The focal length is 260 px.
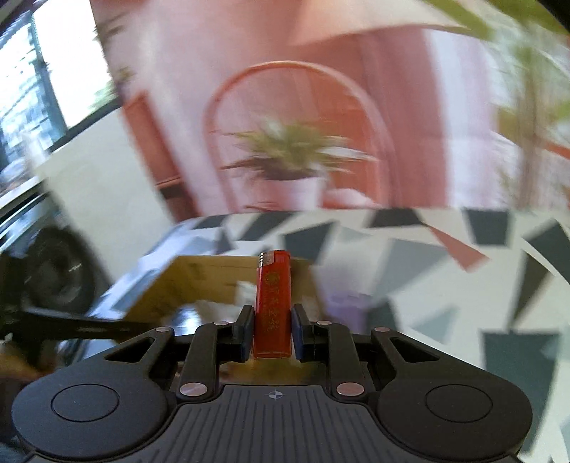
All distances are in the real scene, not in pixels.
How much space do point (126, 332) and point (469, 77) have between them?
0.605 m

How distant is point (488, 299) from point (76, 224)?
179.7cm

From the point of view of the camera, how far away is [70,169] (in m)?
1.132

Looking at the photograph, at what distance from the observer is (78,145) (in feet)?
3.570

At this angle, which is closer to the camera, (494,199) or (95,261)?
(494,199)

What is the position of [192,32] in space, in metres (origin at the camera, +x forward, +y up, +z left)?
(0.424, 0.477, 0.175)

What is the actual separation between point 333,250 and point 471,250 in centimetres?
23.2

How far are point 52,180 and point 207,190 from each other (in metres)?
1.180

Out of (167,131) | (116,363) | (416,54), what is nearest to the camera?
(116,363)

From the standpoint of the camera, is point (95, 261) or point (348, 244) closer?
point (348, 244)

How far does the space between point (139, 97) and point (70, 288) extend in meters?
1.147

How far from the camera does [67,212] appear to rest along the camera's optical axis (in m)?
1.237

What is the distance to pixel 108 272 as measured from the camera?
1491 mm

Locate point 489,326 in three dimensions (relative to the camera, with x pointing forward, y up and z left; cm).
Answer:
(21.8, -8.8, -24.7)

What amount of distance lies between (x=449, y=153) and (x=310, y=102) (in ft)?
0.881

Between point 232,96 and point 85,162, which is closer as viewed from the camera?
point 232,96

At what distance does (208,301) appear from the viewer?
15.31 inches

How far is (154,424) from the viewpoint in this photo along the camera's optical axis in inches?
1.66

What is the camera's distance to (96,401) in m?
0.044

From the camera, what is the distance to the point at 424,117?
353 millimetres

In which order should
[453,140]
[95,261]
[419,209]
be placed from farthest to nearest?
[95,261] > [419,209] > [453,140]

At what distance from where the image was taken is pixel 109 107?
109.6cm

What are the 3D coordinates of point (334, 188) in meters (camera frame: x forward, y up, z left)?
(0.537, 0.125, -0.129)
